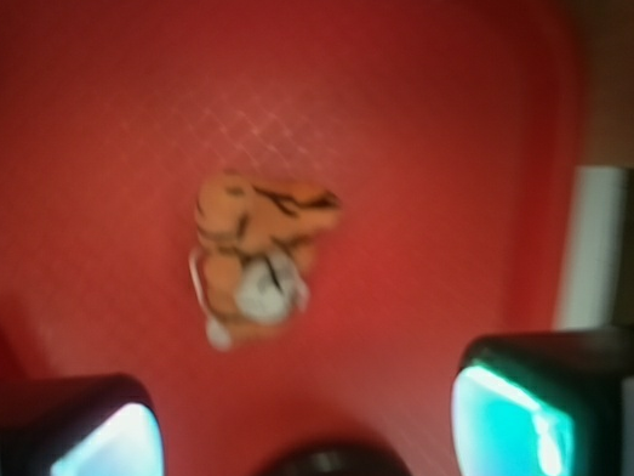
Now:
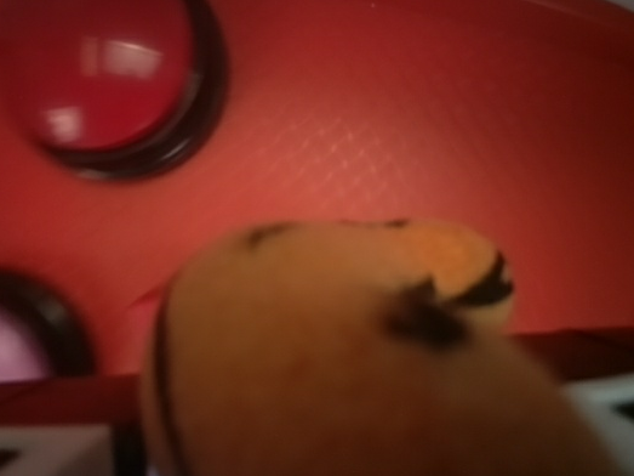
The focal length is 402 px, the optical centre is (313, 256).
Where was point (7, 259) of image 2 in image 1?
out of view
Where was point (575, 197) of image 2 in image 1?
[411, 168]
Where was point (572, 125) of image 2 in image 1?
[397, 78]
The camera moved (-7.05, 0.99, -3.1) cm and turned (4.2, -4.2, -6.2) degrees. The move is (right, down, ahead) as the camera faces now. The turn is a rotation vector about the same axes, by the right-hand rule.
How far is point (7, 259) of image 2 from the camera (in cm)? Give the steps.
Same point in image 1: out of view, so can't triangulate
Estimated depth ≈ 16.4 cm
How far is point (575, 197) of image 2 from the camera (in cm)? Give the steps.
Same point in image 1: (411, 168)
Lens distortion: too large to triangulate
Estimated depth ≈ 17.9 cm
